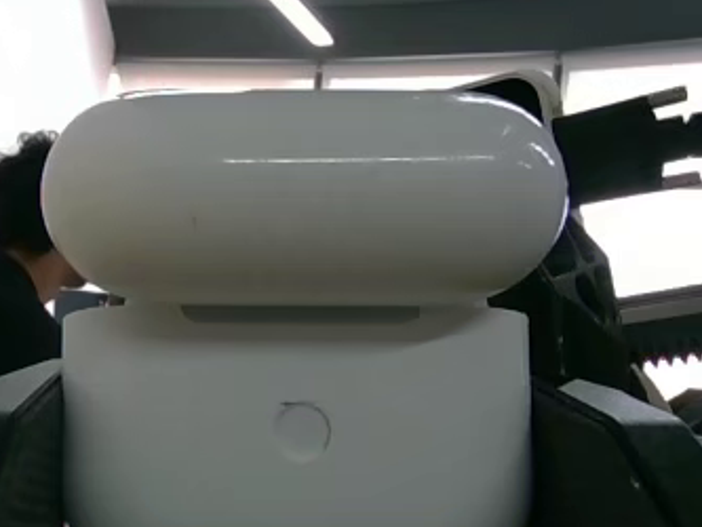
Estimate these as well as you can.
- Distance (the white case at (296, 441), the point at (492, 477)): 2 cm.
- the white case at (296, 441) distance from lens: 9 cm.
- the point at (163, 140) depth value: 8 cm.
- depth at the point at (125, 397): 8 cm.
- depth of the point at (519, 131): 8 cm.
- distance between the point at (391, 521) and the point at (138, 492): 3 cm.
